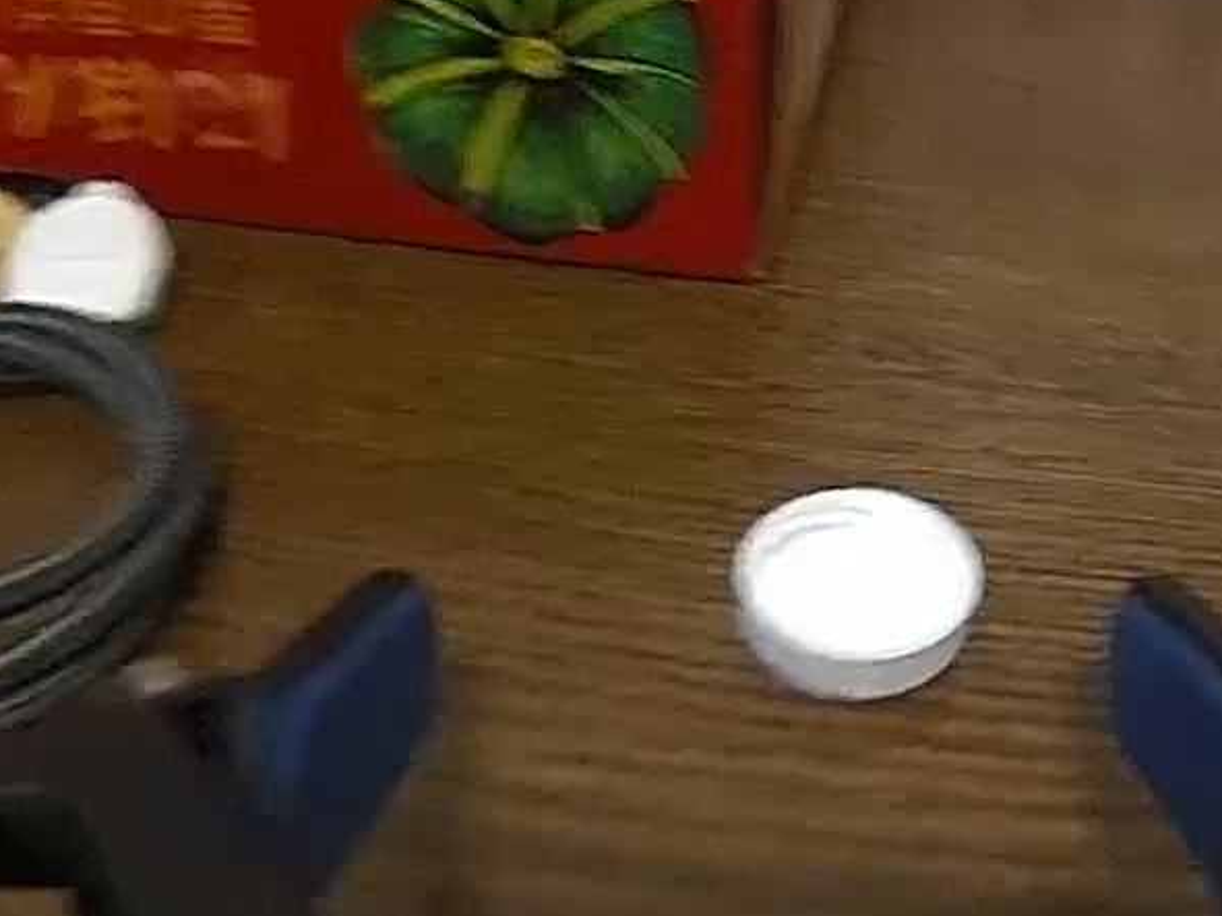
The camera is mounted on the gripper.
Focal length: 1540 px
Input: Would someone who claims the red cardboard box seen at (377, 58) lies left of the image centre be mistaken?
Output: no
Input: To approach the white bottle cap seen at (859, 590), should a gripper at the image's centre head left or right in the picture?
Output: right
